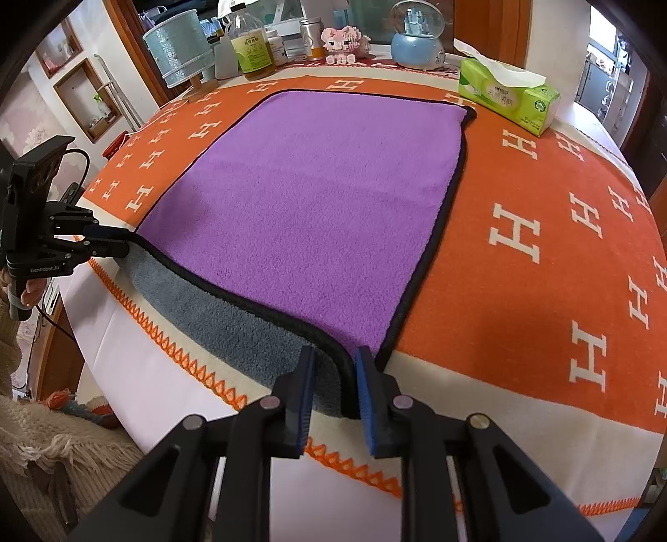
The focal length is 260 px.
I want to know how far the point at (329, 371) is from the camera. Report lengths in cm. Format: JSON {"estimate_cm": 11.9}
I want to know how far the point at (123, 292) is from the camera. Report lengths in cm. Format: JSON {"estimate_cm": 20.2}
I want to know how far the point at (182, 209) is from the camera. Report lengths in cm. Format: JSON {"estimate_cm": 22.6}
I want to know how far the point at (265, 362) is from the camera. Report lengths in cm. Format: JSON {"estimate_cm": 13.4}
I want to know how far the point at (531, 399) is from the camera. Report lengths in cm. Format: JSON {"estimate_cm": 11.3}
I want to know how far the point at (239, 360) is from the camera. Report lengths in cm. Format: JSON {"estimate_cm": 14.3}
